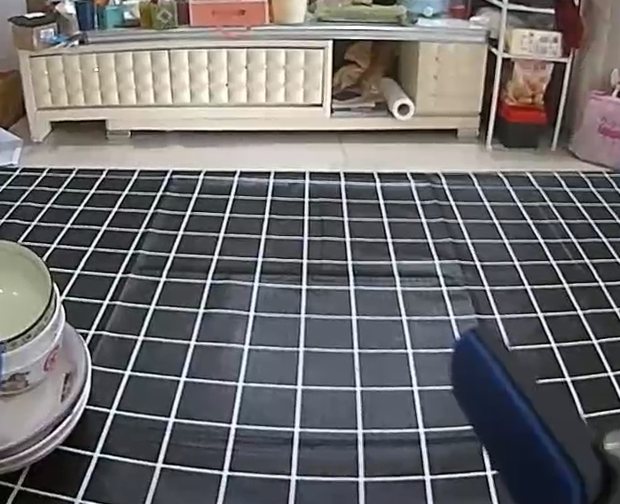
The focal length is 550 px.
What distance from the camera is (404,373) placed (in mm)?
479

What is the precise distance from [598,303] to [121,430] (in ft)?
1.66

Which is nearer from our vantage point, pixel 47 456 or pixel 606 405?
pixel 47 456

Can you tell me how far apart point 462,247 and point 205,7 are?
1.40 metres

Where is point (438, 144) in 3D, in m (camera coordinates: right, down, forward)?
(0.486, -0.387, 1.962)

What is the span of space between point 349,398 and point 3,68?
225.6 cm

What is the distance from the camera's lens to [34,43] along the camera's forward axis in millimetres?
1641

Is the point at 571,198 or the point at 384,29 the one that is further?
the point at 384,29

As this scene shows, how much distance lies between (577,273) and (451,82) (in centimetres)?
145.2

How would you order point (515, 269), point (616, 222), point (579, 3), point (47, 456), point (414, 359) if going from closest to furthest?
point (47, 456) → point (414, 359) → point (515, 269) → point (616, 222) → point (579, 3)

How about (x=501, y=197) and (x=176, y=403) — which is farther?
(x=501, y=197)

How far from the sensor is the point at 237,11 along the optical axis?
1676mm

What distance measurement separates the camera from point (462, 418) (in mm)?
436

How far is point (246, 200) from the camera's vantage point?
724 mm

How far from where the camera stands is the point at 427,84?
1.89 meters

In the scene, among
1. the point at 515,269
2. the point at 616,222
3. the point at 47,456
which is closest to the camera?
the point at 47,456

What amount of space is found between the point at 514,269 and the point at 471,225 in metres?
0.10

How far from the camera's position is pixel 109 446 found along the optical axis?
15.34 inches

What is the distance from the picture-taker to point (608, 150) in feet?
5.96

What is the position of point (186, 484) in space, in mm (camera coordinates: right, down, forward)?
(-84, 176, 371)

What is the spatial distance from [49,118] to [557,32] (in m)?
1.94

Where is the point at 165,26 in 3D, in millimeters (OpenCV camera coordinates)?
(-482, -764, 1684)

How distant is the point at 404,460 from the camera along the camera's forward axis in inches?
15.83
